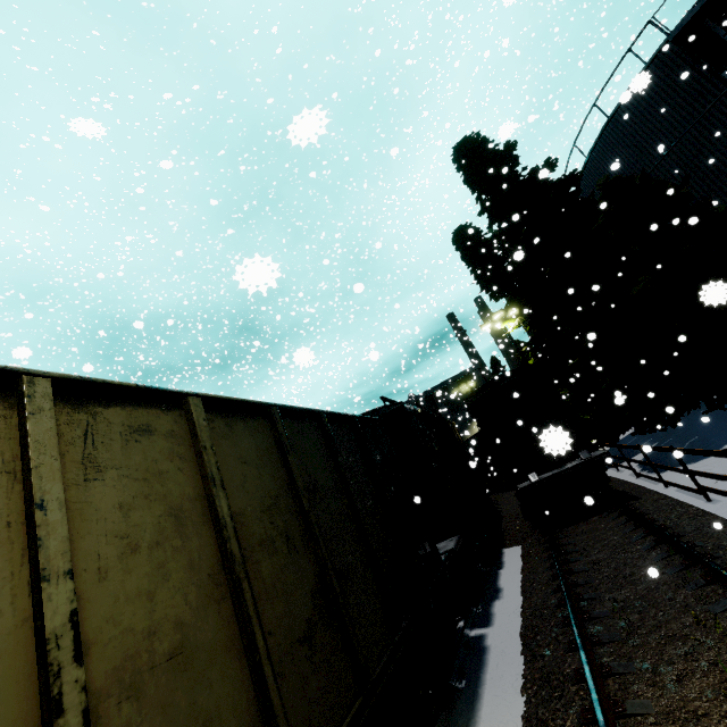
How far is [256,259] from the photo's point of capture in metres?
1.02

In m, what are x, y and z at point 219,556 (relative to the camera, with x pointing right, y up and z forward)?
(-1.07, -1.43, 2.70)

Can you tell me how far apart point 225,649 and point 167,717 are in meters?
0.47

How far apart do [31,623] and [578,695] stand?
18.0 feet

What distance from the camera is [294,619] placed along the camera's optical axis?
3010 mm

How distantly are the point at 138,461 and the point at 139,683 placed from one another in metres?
1.23

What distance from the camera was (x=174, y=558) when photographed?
7.84 feet

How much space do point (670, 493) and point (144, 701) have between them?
42.5 feet

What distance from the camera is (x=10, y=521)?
5.83 ft

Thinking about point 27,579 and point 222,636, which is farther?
point 222,636

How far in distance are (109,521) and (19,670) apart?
71 cm

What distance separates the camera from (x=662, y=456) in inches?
540

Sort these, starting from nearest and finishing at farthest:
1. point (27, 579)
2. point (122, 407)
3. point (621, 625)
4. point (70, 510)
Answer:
1. point (27, 579)
2. point (70, 510)
3. point (122, 407)
4. point (621, 625)

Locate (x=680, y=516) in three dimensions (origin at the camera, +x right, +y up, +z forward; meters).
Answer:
(7.06, -3.40, 8.09)

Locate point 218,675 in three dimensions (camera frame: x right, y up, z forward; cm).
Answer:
(-90, -194, 226)

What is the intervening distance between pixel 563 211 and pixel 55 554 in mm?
18364

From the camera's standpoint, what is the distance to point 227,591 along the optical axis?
261 cm

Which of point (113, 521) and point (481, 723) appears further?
point (481, 723)

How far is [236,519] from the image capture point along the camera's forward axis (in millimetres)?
3008

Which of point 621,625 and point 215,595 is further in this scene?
point 621,625

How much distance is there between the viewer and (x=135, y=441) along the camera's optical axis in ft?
8.44

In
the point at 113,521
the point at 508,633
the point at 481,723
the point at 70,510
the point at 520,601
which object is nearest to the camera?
the point at 70,510

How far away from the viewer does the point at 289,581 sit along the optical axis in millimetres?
3170
